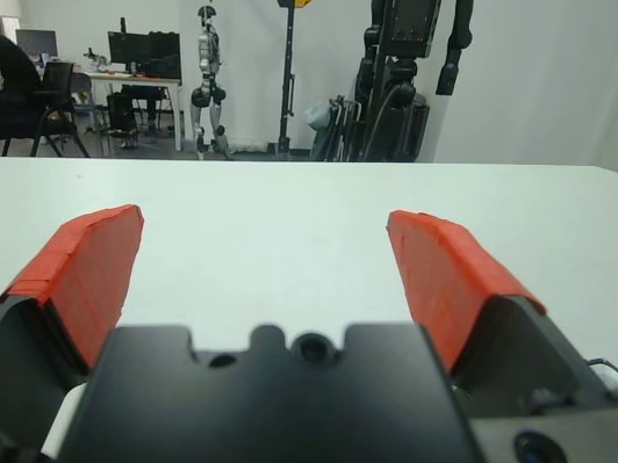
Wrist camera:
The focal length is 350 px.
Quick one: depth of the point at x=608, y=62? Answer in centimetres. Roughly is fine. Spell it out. two hundred forty-seven centimetres
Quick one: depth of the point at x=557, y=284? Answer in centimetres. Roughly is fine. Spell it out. thirty-four centimetres
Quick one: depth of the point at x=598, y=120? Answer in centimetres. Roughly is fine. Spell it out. two hundred sixty-two centimetres
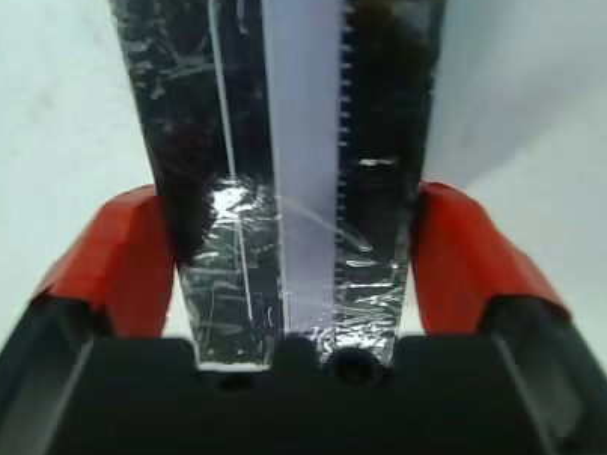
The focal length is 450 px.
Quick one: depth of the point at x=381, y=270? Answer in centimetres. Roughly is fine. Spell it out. eleven centimetres
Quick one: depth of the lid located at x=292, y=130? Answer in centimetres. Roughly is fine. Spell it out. nine centimetres
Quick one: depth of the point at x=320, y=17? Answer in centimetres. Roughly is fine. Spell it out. eight centimetres
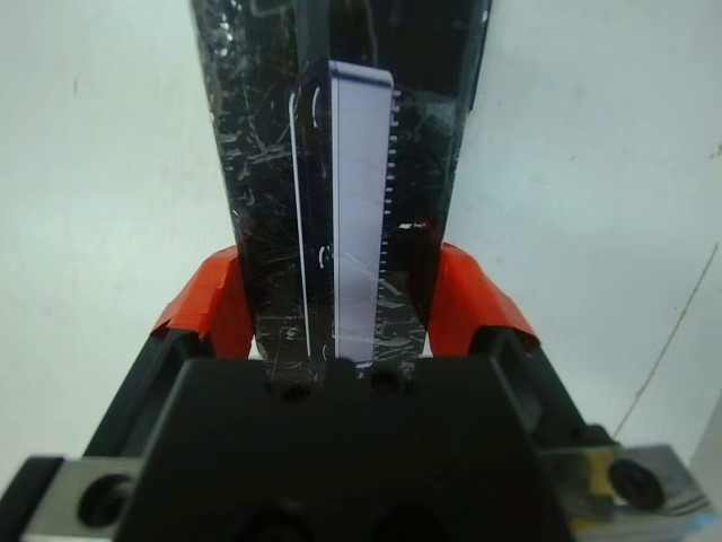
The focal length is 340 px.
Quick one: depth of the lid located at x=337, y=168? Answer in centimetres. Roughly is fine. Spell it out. nine centimetres
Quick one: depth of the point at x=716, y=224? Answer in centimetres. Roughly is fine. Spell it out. seventeen centimetres
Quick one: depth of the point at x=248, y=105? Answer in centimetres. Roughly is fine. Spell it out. eight centimetres
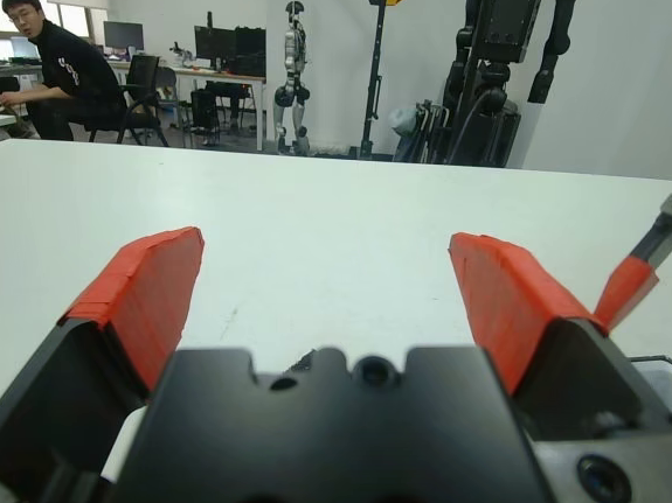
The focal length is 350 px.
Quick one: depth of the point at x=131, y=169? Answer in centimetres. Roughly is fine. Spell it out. fifty-two centimetres
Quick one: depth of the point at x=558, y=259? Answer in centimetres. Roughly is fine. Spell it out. thirty-six centimetres
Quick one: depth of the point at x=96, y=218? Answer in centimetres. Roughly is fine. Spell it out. thirty-seven centimetres
